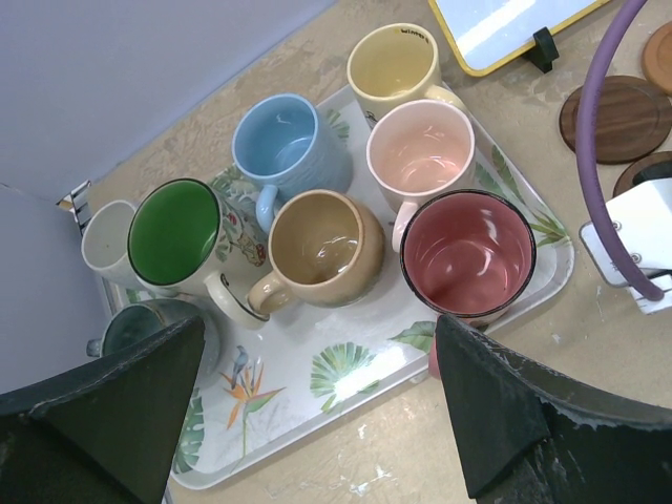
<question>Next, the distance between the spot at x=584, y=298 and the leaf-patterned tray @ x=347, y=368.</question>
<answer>8.7 inches</answer>
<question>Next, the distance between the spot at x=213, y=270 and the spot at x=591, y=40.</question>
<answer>16.9 inches</answer>
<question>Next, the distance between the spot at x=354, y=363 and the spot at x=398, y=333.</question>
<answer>2.0 inches</answer>
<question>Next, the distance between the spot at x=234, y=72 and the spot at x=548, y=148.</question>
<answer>16.3 inches</answer>
